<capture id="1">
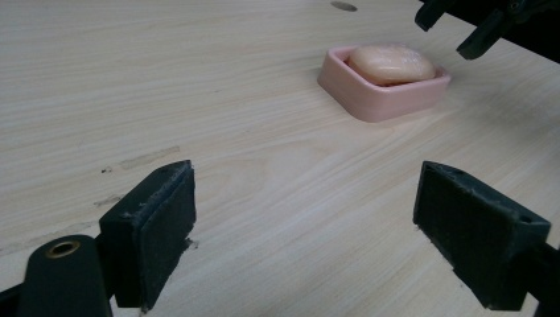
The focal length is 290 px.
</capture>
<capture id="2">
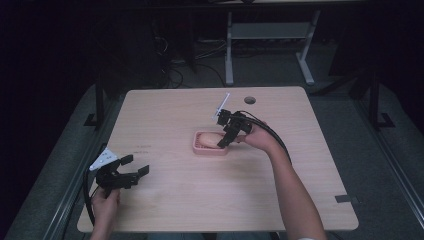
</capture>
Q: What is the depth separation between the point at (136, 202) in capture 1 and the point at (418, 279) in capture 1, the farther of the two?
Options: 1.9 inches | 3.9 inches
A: 3.9 inches
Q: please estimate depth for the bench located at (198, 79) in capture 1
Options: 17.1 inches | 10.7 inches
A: 10.7 inches
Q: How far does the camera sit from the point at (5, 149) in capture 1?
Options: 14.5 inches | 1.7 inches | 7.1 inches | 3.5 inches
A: 7.1 inches
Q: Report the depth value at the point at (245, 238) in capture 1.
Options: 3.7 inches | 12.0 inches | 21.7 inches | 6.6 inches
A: 6.6 inches
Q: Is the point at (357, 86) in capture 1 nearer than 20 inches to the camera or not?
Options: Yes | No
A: Yes
